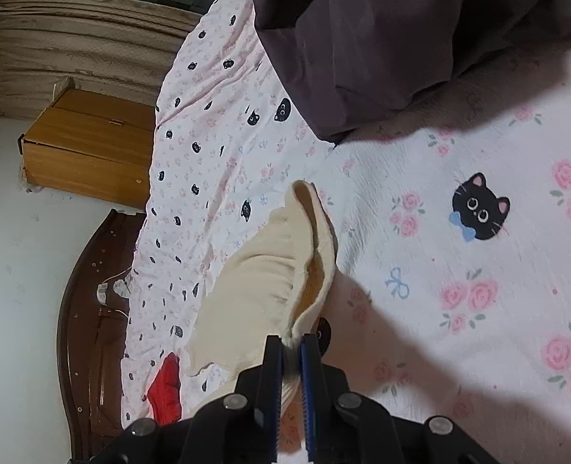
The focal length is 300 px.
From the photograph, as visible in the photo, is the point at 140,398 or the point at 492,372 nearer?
the point at 492,372

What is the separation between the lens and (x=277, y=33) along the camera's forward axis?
0.727 feet

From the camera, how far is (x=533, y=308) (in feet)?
0.26

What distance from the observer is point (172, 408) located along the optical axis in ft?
1.68

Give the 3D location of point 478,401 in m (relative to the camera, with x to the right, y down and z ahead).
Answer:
(0.077, 0.065, 0.085)

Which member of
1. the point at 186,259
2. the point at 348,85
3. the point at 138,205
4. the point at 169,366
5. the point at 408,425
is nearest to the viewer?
the point at 408,425

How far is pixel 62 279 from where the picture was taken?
1.47 meters

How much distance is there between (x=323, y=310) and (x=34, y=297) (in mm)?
1937

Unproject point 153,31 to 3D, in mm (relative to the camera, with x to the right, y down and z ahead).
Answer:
(-856, -1349, 1493)

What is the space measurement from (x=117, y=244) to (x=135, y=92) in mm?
1156

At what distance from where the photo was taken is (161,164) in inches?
35.34

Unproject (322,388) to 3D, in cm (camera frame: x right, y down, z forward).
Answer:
(1.1, 4.7, 8.1)

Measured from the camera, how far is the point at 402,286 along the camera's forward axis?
0.15 meters

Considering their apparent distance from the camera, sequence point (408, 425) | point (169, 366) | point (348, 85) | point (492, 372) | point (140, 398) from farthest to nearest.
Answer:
point (140, 398) > point (169, 366) > point (348, 85) > point (492, 372) > point (408, 425)

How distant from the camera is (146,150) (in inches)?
69.75

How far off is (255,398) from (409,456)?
48 millimetres

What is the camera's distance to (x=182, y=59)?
73.7 cm

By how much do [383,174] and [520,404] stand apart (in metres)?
0.15

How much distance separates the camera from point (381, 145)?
189 mm

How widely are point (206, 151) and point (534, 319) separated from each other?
0.82 meters

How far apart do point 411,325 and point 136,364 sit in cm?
128.4

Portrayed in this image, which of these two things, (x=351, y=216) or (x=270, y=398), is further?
(x=351, y=216)

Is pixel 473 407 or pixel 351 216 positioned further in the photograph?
pixel 351 216
